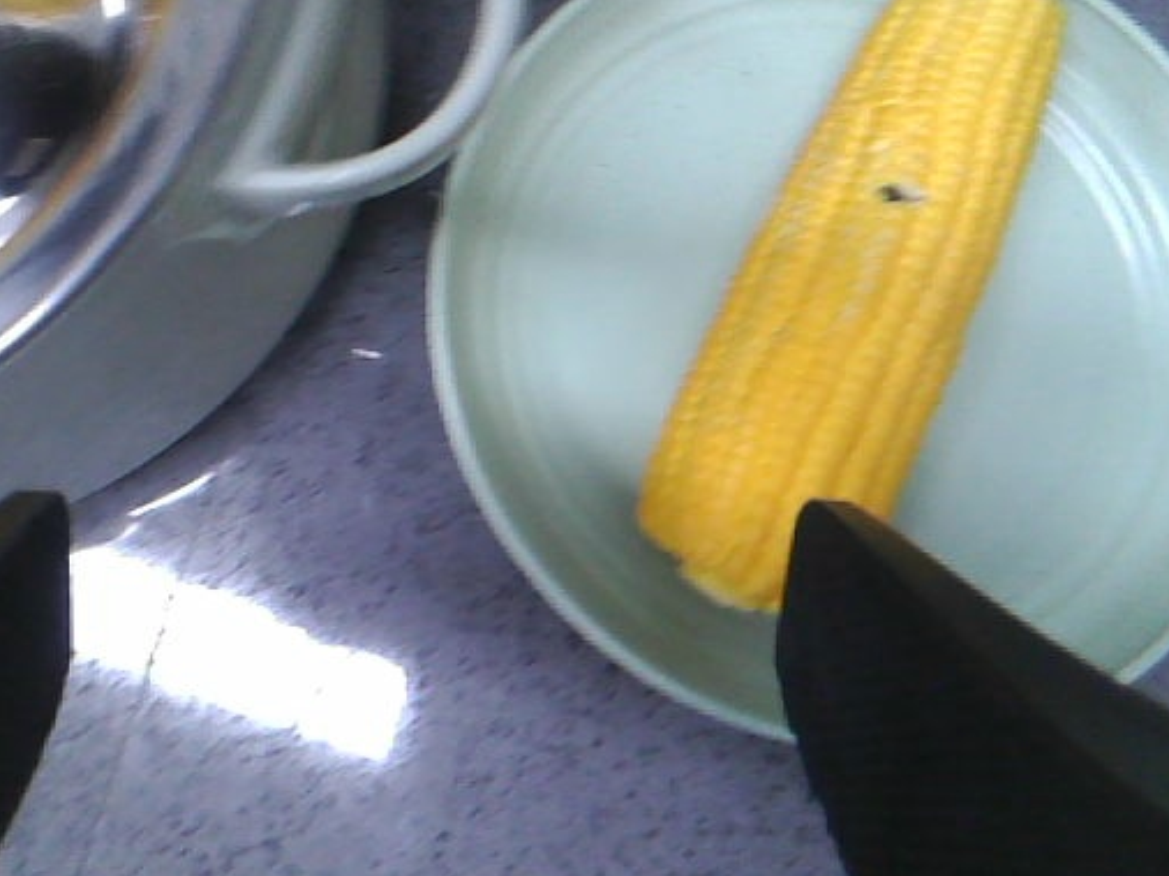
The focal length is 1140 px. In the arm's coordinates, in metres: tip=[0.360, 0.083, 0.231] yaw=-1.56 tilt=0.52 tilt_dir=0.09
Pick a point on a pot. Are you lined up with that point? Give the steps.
Pot: at (51, 336)
Going straight down, the gripper lands at: (459, 513)
Offset right in the image ≈ -0.060 m
Offset up in the image ≈ 0.031 m
Image right, in the arm's axes = (cos(yaw), sin(yaw)) = (cos(-1.56), sin(-1.56)) = (0.011, -1.000)
Image up, in the arm's axes = (-sin(yaw), cos(yaw)) = (1.000, 0.011)
Move = offset right · image right + offset up · image up = -0.060 · (0.011, -1.000) + 0.031 · (1.000, 0.011) = (0.030, 0.060) m
New position = tip + move = (0.360, 0.083) + (0.030, 0.060) = (0.390, 0.143) m
Length of the move = √(0.030² + 0.060²) = 0.067 m
Lined up (within 0.02 m)? 0.067 ≥ 0.02, so no
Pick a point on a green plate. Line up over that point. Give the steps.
Green plate: at (620, 167)
Going straight down, the gripper lands at: (459, 513)
Offset right in the image ≈ 0.040 m
Offset up in the image ≈ 0.089 m
Image right, in the arm's axes = (cos(yaw), sin(yaw)) = (cos(-1.56), sin(-1.56)) = (0.011, -1.000)
Image up, in the arm's axes = (-sin(yaw), cos(yaw)) = (1.000, 0.011)
Move = offset right · image right + offset up · image up = 0.040 · (0.011, -1.000) + 0.089 · (1.000, 0.011) = (0.089, -0.039) m
New position = tip + move = (0.360, 0.083) + (0.089, -0.039) = (0.449, 0.044) m
Length of the move = √(0.089² + (-0.039)²) = 0.097 m
Lined up to begin with (within 0.02 m)? 0.097 ≥ 0.02, so no
